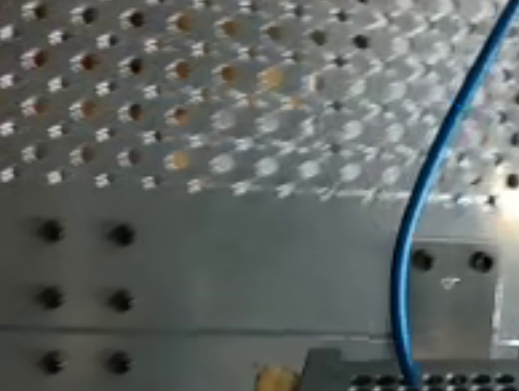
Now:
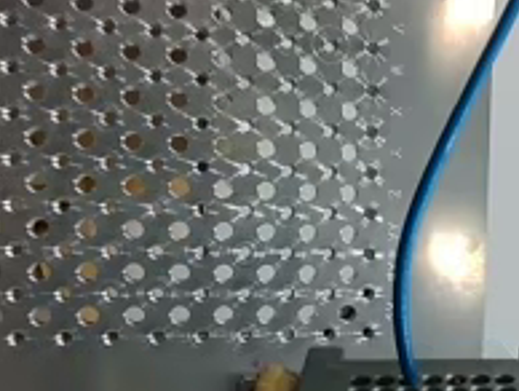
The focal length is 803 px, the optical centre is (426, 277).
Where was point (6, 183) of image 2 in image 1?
[149, 22]
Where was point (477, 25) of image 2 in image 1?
out of view
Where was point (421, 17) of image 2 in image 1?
out of view
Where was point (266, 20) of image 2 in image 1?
out of view
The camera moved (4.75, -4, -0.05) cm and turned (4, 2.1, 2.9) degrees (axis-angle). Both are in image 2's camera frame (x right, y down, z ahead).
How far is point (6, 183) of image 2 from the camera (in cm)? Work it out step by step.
Same point in image 1: (149, 22)
Lens distortion: small
Corrected for the turn = (149, 22) rotated by (-4, -2.1, -2.9) degrees = (110, 94)
Shift in x = 110 - 6 = 104 px
Pixels from centre = 110 - 426 = -316 px
Depth = (focal length * move right - pixels from centre * move ahead) / shift = (803 * 4.75 - (-316) * (-0.05)) / 104 = (3814.25 - 15.8) / 104 = 3798.45 / 104 = 36.5 cm
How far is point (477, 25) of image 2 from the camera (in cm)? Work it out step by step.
Same point in image 1: out of view, so can't triangulate
Estimated depth ~ 41.4 cm
